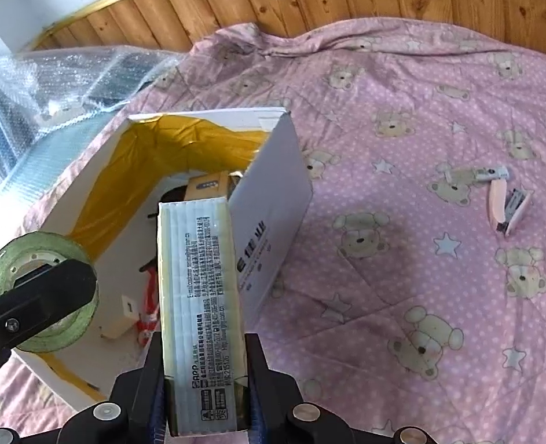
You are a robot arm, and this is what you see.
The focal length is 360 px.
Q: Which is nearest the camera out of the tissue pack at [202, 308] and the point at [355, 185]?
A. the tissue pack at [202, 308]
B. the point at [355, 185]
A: A
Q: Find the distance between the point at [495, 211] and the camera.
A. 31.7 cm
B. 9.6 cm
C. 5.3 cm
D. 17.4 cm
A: A
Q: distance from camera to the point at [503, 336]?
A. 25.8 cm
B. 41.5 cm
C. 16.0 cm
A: A
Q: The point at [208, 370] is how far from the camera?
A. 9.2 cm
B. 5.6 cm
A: A
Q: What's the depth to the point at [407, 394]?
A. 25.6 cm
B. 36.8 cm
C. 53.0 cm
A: A
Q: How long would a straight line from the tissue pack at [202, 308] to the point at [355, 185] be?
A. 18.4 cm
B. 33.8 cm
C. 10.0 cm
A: B
